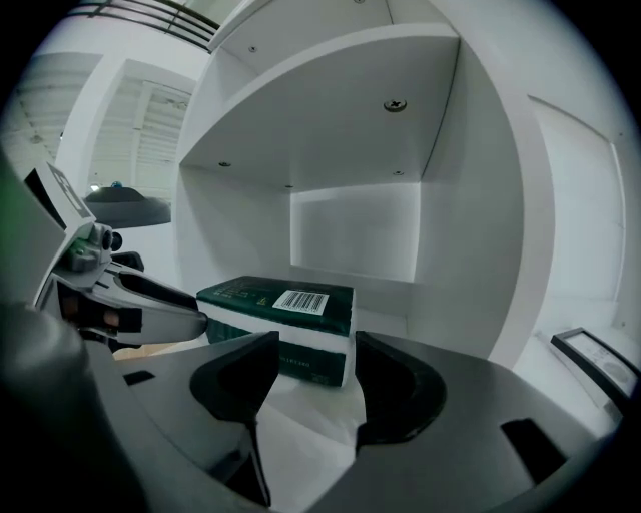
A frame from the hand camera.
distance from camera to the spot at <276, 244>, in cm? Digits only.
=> 29.7
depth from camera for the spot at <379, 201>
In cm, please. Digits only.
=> 24.8
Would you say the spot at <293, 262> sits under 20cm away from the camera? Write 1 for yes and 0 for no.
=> 0
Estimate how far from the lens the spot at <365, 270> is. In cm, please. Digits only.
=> 27.7
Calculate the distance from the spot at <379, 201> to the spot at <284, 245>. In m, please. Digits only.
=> 0.206
